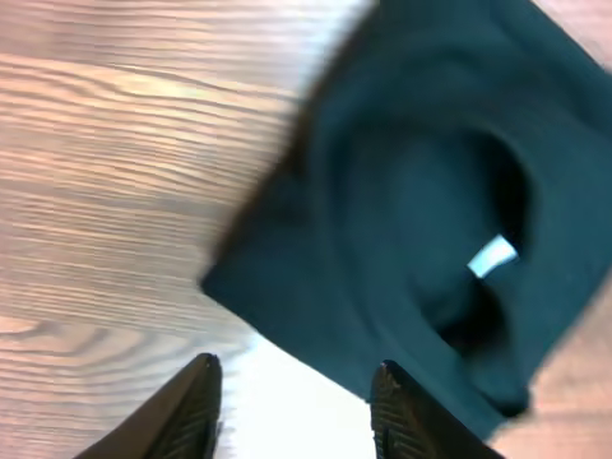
Is my end effector aligned on the black garment at pixel (478,139) inside 2 inches? (yes/no)
Answer:
No
Given the gripper's current pointing direction, how far ahead of the fingertips is the black garment at pixel (478,139) in inches? Reply in plain English.
Answer:
6.0 inches.
